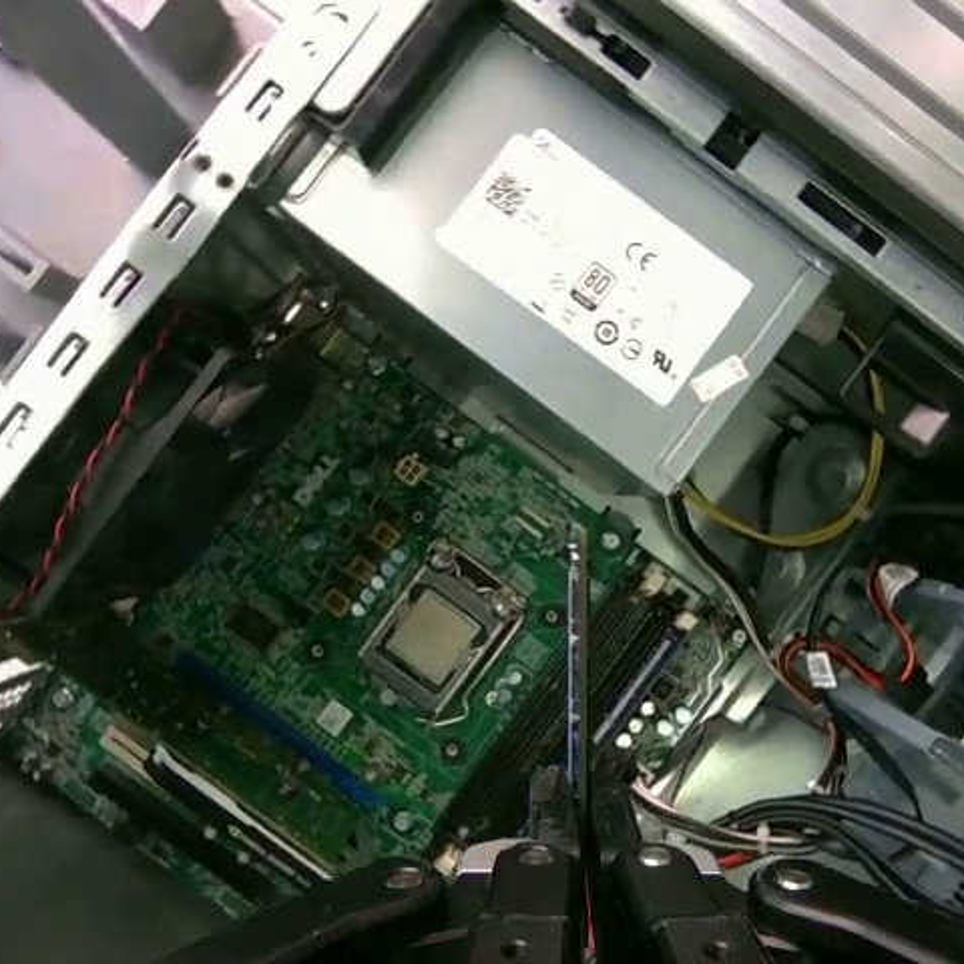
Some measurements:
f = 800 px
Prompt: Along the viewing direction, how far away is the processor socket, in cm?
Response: Approximately 35.2 centimeters.

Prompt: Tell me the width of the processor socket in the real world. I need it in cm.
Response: Approximately 4.9 centimeters.

